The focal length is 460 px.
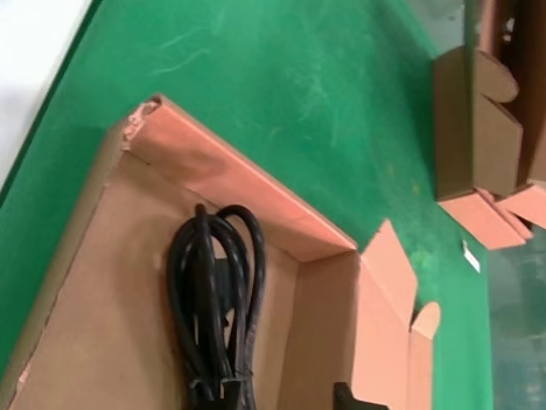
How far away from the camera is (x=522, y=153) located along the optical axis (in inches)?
20.06

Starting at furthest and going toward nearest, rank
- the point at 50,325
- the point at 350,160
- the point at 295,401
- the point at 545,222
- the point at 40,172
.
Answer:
1. the point at 545,222
2. the point at 350,160
3. the point at 295,401
4. the point at 40,172
5. the point at 50,325

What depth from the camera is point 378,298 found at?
35.1 centimetres

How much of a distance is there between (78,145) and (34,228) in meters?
0.052

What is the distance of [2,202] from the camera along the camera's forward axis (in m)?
0.217

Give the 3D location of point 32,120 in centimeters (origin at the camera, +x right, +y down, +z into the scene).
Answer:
(-12.5, -4.3, 24.0)

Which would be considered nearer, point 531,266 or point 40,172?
point 40,172

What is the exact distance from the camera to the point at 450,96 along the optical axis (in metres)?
0.626

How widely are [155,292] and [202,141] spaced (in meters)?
0.088

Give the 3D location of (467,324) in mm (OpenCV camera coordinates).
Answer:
(240, 147, 553)

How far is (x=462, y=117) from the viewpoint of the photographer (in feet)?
1.954

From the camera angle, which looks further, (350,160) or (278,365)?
(350,160)

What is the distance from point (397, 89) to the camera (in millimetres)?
569

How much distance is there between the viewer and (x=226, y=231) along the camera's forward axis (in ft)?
0.838

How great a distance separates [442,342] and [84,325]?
40.5cm

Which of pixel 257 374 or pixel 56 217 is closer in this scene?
pixel 56 217

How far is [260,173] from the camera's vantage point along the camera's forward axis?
0.269m

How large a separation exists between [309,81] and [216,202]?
0.187 metres

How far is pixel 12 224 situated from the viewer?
0.213 m

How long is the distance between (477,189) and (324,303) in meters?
0.311

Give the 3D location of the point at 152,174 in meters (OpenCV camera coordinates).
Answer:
(-0.071, -0.018, 0.271)

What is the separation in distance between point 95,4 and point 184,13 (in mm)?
66

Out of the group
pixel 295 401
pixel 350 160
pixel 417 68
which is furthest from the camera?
pixel 417 68
